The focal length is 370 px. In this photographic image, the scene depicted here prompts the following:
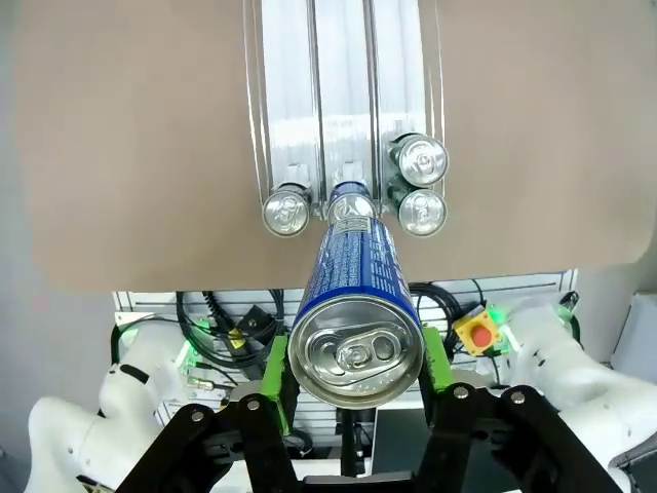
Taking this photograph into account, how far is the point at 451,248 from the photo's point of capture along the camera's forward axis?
1.765 ft

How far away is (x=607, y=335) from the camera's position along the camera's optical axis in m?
1.547

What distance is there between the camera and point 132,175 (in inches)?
20.34

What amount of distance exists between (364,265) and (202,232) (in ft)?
1.426

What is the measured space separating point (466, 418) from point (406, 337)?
0.043 m

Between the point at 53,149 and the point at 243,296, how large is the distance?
1.536ft

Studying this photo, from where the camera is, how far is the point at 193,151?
0.502 meters

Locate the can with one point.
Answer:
[355, 308]

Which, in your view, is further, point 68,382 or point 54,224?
point 68,382

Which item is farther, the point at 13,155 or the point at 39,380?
the point at 39,380

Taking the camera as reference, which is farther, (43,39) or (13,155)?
(13,155)

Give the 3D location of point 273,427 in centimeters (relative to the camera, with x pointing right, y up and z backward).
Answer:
(-1.6, -5.4, -10.4)

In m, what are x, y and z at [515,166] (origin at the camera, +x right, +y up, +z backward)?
(0.278, 0.124, -0.492)

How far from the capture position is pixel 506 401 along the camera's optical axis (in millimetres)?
98

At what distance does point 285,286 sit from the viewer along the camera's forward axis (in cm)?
57.0

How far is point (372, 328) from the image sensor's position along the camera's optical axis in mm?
135

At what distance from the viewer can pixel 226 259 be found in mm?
559

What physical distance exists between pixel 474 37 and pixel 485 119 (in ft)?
0.396
